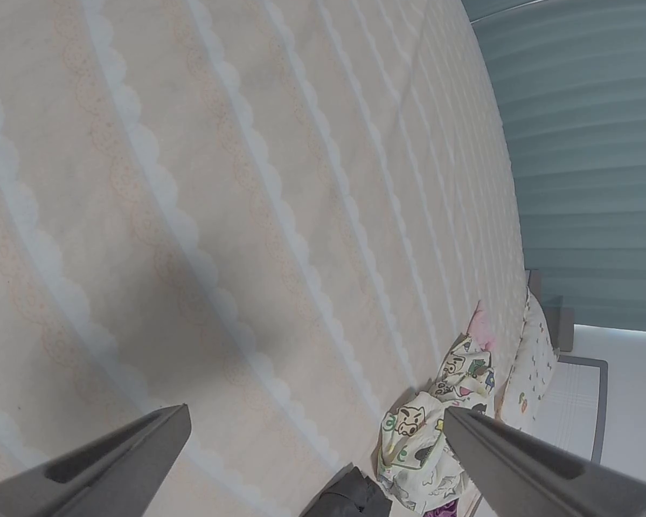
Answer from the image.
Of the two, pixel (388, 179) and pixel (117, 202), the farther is pixel (388, 179).
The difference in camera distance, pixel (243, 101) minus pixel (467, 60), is -0.452 m.
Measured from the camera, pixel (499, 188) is 0.760 m away.
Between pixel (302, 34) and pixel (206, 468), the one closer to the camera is pixel (206, 468).
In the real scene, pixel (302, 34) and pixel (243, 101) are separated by 0.111 m, point to point.
